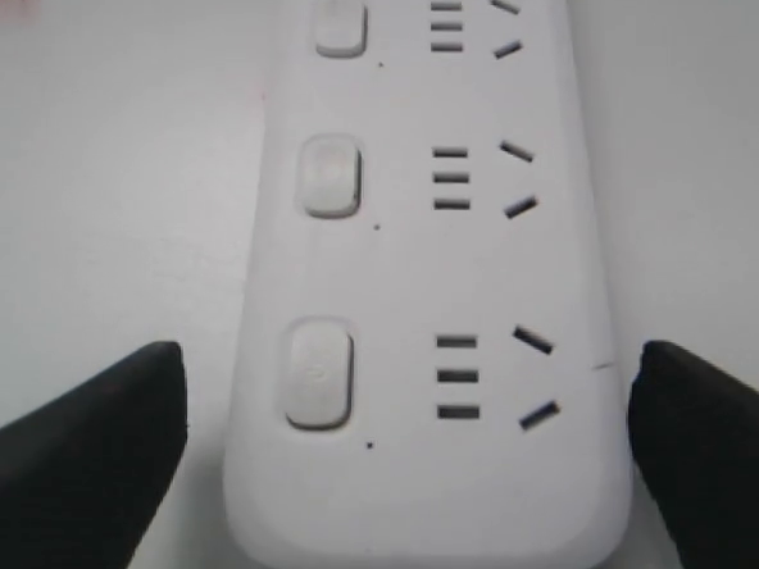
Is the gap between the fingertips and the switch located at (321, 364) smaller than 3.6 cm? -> yes
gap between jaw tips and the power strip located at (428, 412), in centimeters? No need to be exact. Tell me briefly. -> From the fingertips, the distance to the power strip located at (428, 412) comes to 1 cm.
